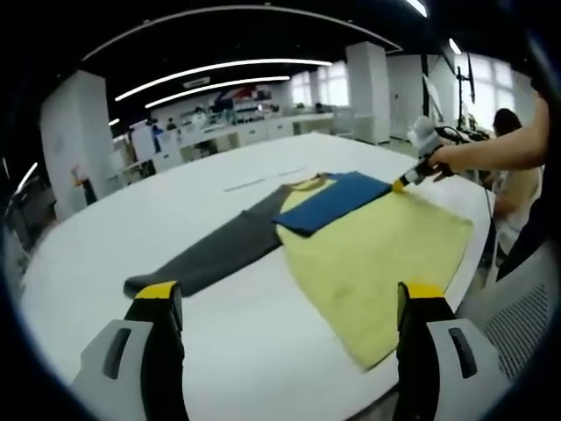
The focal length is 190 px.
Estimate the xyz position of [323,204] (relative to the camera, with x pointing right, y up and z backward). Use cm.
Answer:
(7.5, 0.2, -38.9)

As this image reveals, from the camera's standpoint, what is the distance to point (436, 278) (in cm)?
19.1

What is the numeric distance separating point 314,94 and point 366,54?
2.884 meters

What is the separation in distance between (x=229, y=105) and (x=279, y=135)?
14.959 ft

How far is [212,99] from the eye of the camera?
543.1 centimetres

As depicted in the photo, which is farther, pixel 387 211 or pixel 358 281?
pixel 387 211

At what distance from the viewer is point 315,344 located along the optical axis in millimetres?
158

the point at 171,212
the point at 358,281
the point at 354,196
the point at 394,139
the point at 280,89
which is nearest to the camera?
the point at 358,281

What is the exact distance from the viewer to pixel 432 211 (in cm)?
32.4

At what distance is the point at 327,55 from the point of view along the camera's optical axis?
4.283 meters

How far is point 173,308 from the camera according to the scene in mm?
71

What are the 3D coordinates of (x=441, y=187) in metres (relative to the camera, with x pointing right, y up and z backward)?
(0.456, 0.055, -0.414)

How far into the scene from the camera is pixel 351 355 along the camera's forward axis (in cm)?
13.8

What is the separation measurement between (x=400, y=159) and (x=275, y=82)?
6.829 metres

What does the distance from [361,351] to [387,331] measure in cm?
3.8

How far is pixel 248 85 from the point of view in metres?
5.609

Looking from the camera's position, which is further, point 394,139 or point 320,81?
point 320,81
